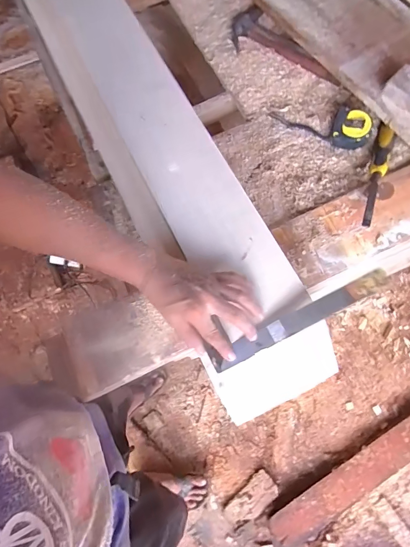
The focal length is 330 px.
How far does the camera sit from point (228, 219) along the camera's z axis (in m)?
0.500

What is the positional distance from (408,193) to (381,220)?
0.239 feet

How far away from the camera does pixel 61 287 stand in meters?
1.369

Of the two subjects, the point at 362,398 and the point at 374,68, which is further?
the point at 362,398

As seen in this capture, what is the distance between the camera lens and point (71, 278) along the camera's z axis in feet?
4.536

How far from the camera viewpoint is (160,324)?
1.720ft

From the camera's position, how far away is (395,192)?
0.572m

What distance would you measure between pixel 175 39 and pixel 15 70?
108.2 centimetres

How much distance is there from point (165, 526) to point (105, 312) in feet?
1.298

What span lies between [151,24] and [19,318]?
1.272m

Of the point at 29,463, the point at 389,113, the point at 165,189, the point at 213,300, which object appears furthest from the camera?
the point at 389,113

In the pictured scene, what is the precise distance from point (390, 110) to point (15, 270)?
53.45 inches

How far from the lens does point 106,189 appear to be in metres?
0.636

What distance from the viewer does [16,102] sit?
170.2 cm

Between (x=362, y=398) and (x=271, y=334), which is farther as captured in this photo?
(x=362, y=398)

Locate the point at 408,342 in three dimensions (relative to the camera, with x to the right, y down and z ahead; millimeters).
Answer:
(780, 264, 1273)

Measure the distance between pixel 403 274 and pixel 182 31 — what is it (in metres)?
1.262

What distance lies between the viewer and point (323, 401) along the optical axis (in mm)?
1218

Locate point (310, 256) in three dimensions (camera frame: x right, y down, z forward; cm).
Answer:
(17.3, -2.7, 54.4)

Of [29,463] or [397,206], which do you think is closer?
[29,463]

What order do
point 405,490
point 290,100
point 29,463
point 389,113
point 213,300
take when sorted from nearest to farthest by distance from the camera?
point 29,463 → point 213,300 → point 389,113 → point 290,100 → point 405,490

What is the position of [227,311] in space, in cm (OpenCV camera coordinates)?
(2.7, 4.6, 40.3)

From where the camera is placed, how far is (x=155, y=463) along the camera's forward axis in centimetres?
109.7
